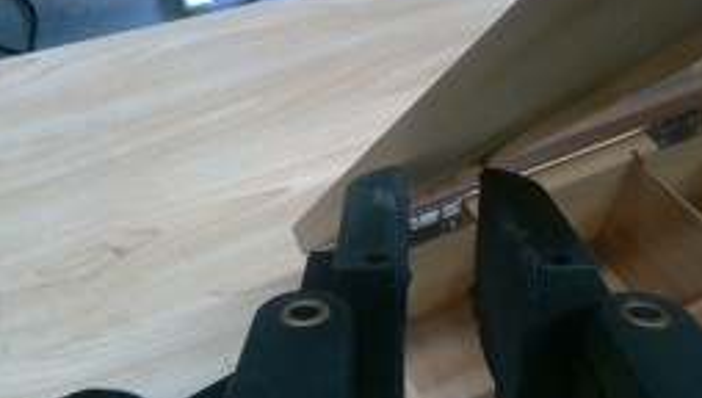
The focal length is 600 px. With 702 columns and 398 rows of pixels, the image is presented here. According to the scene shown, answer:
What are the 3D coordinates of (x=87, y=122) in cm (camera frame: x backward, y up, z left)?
(-38.1, 4.7, 16.3)

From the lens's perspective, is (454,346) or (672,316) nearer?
(672,316)

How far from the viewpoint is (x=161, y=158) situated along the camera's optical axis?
360 mm

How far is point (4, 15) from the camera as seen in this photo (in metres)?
1.561

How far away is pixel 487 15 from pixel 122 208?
11.90 inches

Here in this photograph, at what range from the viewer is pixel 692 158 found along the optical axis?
0.907 feet

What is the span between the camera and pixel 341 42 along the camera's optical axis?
0.437 metres

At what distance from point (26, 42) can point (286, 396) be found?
1670 millimetres

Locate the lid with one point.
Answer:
(642, 20)

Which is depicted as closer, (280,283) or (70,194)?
(280,283)

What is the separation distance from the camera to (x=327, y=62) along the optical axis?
1.384 feet

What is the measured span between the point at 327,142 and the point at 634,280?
189 mm

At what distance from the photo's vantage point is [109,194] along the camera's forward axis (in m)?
0.341

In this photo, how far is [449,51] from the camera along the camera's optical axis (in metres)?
0.430

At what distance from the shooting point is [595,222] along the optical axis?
0.277 meters

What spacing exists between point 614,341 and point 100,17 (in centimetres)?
169.5

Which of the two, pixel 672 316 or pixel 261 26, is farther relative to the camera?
pixel 261 26

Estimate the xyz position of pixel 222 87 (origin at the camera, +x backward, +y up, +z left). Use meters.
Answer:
(-0.404, 0.074, 0.085)
